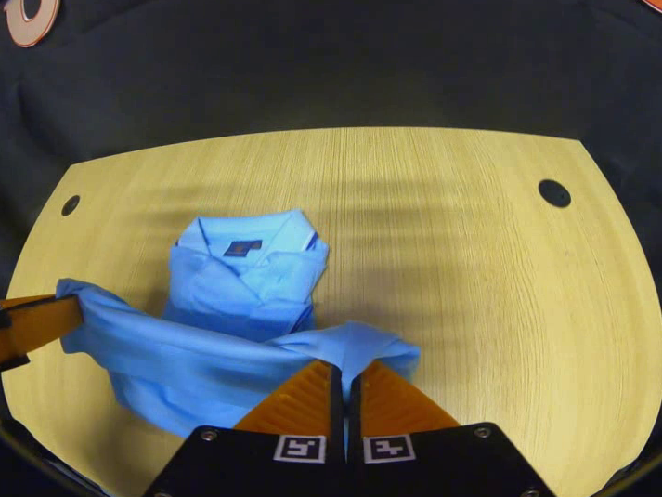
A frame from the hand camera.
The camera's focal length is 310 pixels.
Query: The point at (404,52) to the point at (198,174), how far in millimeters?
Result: 372
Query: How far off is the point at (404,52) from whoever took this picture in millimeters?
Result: 296
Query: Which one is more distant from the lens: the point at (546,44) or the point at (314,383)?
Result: point at (546,44)
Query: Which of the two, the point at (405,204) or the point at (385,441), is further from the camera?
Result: point at (405,204)
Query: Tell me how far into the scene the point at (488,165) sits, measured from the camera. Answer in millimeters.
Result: 371
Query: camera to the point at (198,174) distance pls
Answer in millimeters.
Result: 432
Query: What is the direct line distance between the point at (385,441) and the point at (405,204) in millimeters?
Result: 312
